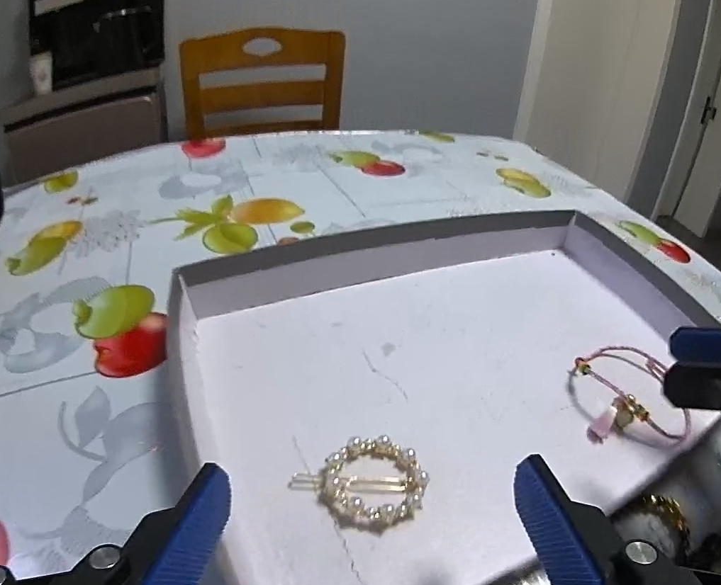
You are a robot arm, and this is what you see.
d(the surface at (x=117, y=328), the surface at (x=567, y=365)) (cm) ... 25.8
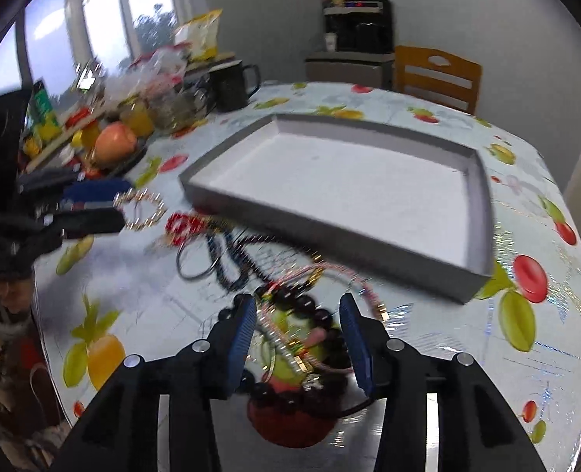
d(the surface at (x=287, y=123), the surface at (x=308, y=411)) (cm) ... 34.7
